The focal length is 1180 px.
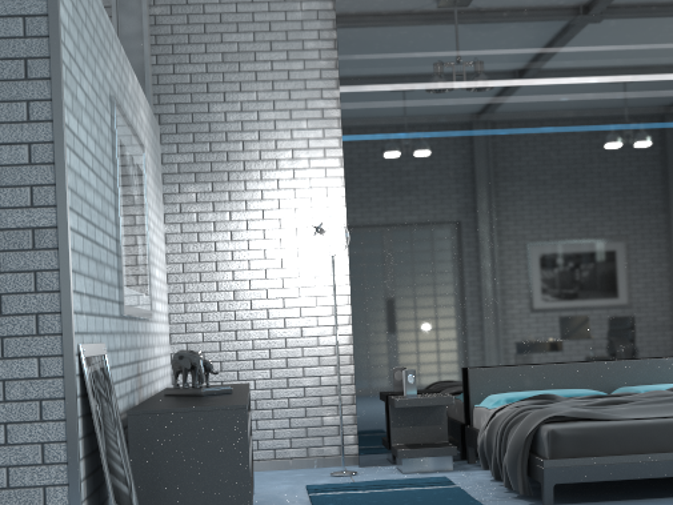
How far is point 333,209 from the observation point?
857cm

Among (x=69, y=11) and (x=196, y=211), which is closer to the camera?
(x=69, y=11)

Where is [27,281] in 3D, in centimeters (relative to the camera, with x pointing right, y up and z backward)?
(-103, -10, -395)

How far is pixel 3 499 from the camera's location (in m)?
3.90

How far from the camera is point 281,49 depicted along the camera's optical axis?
8.63 meters

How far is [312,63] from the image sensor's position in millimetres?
8640

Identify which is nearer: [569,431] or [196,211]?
[569,431]

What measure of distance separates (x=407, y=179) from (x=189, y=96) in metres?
1.67

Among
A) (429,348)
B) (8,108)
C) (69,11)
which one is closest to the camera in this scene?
(8,108)

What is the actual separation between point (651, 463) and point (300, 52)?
407 cm

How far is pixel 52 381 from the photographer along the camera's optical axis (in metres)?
3.93

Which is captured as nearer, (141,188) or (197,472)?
(197,472)

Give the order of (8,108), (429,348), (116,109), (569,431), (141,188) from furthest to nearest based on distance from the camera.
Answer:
(429,348)
(141,188)
(569,431)
(116,109)
(8,108)

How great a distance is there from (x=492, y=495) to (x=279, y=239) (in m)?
2.70

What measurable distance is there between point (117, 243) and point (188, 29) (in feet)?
11.6

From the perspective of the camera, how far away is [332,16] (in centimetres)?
867

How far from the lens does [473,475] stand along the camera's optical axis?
7595 millimetres

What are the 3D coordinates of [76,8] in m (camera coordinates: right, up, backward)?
(-0.98, 0.92, -4.50)

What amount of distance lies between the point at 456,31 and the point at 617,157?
4.86 feet

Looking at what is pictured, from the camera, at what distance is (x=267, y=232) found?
8531 mm

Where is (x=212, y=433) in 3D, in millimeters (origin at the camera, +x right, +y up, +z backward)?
(-529, -774, -5018)

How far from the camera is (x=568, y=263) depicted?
8510 mm

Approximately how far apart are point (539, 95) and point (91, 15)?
4415mm
